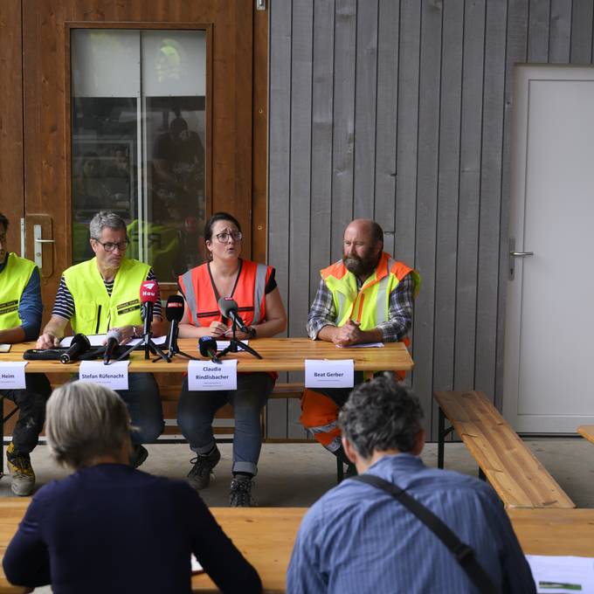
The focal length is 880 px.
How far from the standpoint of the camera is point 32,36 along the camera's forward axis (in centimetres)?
504

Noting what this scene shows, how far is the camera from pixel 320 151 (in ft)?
16.9

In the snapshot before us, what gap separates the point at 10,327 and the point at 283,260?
1.63m

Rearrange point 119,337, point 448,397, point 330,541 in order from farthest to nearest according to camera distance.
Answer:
point 448,397, point 119,337, point 330,541

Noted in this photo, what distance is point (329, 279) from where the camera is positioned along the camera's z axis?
14.5ft

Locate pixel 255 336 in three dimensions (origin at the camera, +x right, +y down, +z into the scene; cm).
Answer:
(-20, 19, 419)

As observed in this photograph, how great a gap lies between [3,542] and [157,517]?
26.0 inches

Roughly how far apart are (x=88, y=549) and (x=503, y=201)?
4038 millimetres

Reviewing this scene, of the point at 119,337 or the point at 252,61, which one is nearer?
the point at 119,337

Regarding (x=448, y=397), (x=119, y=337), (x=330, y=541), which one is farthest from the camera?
(x=448, y=397)

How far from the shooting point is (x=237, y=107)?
5.14 metres

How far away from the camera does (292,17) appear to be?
506 centimetres

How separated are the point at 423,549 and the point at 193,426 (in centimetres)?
263

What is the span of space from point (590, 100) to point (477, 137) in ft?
2.39

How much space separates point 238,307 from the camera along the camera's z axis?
4.28 metres

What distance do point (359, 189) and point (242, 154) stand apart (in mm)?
722

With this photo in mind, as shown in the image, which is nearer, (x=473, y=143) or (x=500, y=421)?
(x=500, y=421)

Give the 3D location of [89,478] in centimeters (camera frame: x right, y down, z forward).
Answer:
(-41, 36, 174)

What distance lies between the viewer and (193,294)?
436cm

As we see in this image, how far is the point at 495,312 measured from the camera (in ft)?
17.3

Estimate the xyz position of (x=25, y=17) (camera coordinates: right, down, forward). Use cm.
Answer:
(-155, -160, 503)

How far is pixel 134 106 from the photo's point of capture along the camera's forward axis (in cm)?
518
